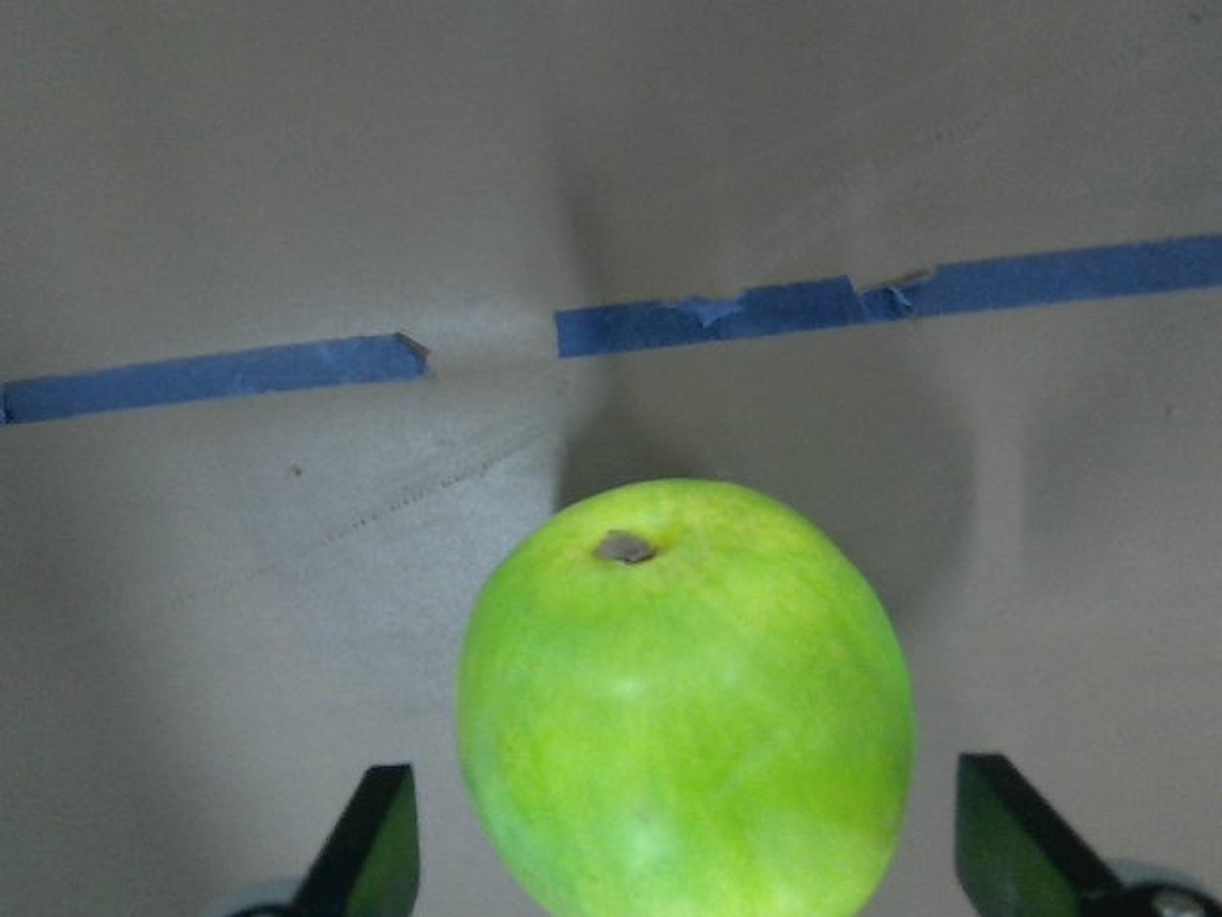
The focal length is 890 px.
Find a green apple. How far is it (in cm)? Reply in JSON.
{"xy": [684, 702], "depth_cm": 13.6}
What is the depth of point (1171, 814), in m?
0.208
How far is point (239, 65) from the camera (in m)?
0.169
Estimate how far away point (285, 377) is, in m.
0.192
